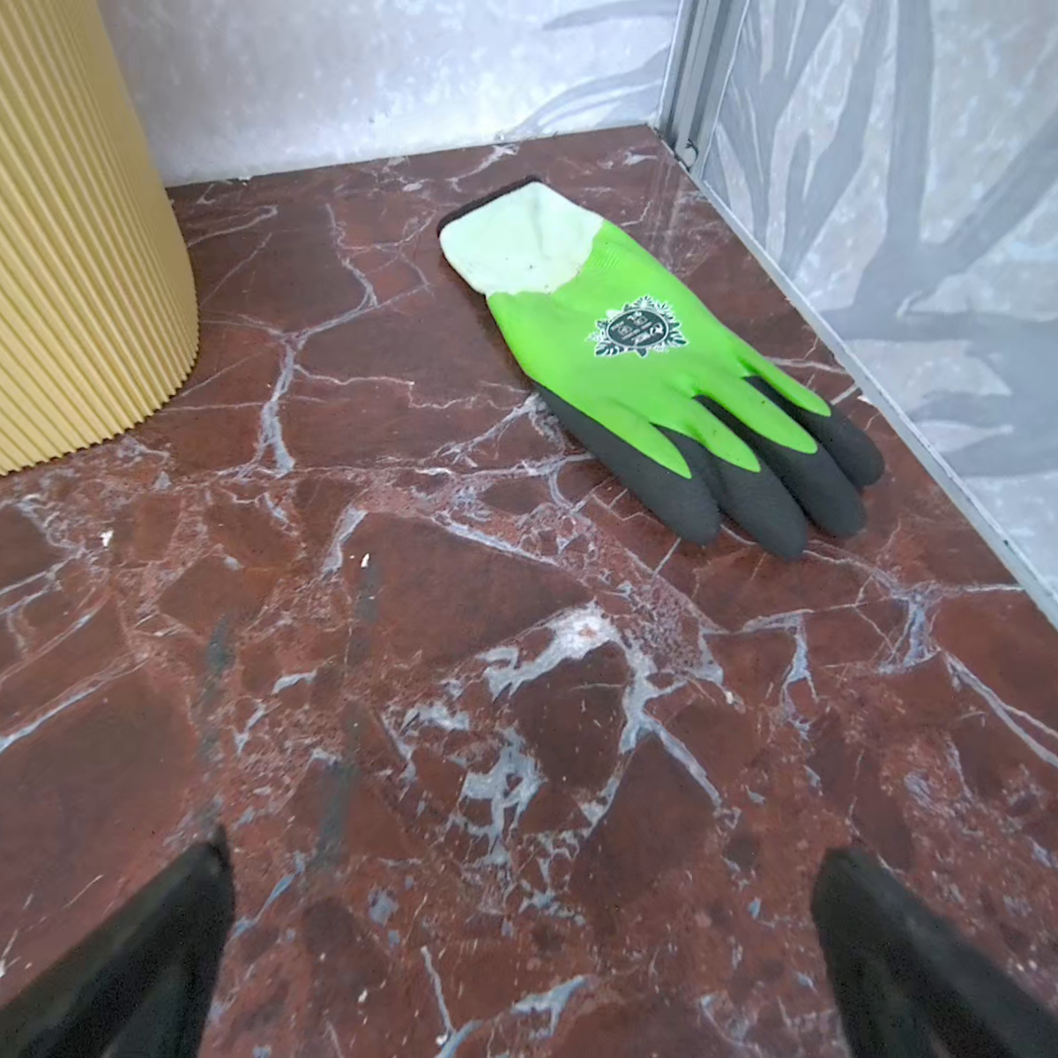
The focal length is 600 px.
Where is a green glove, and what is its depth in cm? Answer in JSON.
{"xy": [635, 358], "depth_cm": 26.6}
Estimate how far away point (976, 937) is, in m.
0.17
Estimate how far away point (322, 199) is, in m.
0.36
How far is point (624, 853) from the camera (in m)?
0.18
